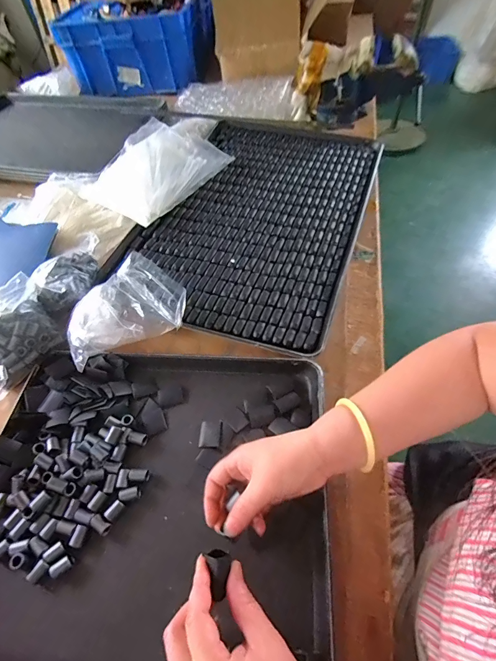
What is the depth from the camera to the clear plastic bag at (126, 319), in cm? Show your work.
Edges: (67, 341), (185, 289)
Physical size across the view ≈ 18.3 cm
Size in the image = sqrt((185 - 67)^2 + (341 - 289)^2) = 129 px
Focal length ≈ 350 px
Depth = focal length * physical size / size in the image = 350 * 18.3 / 129 = 49.7 cm
